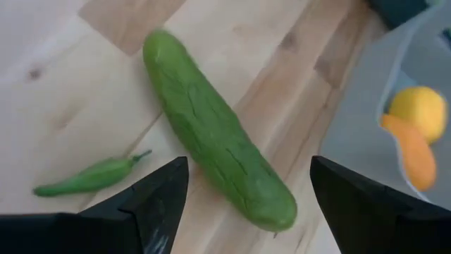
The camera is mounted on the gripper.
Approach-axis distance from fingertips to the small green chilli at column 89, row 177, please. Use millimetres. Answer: Approximately 26 millimetres
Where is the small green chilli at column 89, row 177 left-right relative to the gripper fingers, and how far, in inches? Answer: 3.8 inches to the left
